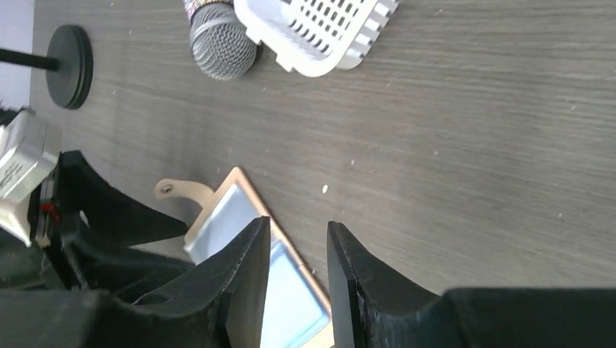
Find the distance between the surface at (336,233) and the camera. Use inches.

The depth is 4.8 in.

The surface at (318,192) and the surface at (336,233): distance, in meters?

~0.155 m

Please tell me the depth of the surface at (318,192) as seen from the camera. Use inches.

10.9 in from the camera.

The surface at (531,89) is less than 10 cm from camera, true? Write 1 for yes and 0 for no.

0

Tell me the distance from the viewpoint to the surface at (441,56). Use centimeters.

That's 22.5 cm.

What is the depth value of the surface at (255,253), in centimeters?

11.2 cm, roughly.

